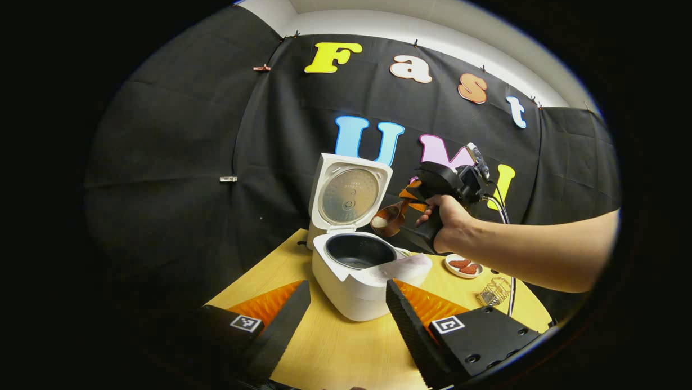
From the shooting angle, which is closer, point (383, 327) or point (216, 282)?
point (383, 327)

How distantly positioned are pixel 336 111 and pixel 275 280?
2.778 feet

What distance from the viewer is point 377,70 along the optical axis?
2.421 feet

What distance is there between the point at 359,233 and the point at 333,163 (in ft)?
0.908

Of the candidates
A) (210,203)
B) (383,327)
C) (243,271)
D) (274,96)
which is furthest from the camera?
(243,271)

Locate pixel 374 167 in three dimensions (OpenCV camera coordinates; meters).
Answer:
(0.082, -0.092, 0.510)

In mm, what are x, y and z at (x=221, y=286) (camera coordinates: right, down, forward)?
(-747, 610, 752)

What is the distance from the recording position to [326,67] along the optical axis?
0.749 m

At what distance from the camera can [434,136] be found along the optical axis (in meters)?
0.772

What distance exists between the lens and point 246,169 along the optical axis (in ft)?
2.734

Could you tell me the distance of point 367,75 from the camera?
75.0 cm

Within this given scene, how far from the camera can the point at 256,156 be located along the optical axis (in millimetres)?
834

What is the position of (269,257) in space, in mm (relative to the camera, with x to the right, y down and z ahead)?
(-273, 250, 560)

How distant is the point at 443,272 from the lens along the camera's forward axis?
0.617 metres

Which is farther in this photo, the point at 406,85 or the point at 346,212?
the point at 406,85

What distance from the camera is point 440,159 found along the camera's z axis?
30.93 inches

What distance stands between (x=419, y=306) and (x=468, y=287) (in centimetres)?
68.3

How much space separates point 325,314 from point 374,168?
1.561 ft

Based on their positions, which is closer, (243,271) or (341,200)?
(341,200)

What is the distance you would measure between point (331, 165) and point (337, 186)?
0.074 metres

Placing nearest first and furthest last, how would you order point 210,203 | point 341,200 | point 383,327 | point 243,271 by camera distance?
1. point 383,327
2. point 341,200
3. point 210,203
4. point 243,271

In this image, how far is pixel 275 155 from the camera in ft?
2.777

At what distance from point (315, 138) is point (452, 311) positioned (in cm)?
88.0
